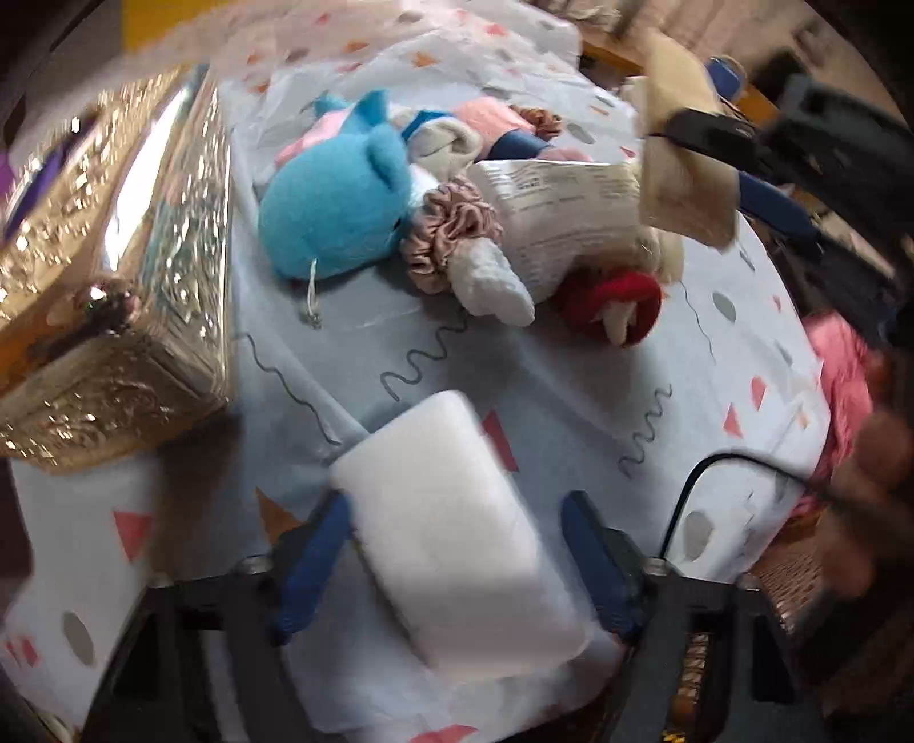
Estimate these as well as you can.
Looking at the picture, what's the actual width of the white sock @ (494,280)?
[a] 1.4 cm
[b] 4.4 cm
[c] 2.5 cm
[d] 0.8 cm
c
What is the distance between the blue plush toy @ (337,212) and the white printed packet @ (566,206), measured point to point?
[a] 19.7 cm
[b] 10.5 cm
b
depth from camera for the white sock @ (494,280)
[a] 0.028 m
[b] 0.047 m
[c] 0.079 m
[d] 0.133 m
d
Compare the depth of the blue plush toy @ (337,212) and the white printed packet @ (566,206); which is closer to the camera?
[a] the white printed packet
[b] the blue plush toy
b
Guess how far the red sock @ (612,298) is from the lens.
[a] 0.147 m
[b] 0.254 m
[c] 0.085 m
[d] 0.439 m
a
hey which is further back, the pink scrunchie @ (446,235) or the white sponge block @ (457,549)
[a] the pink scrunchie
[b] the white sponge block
a
